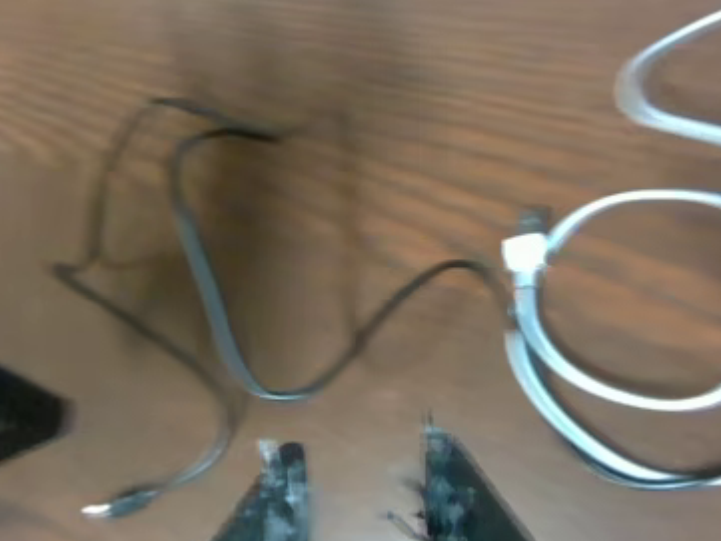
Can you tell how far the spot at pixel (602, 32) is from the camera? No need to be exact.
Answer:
~29 cm
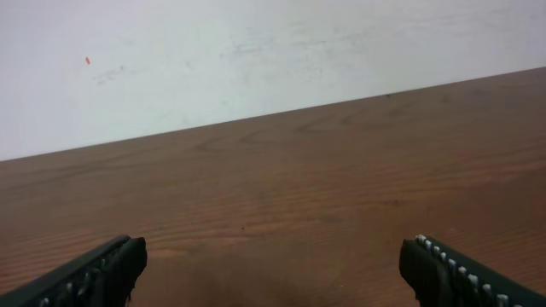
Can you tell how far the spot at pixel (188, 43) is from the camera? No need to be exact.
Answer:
~53 cm
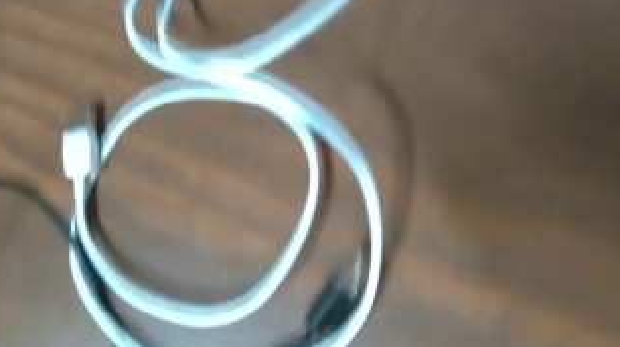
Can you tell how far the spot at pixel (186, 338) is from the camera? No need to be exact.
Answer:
~23 cm
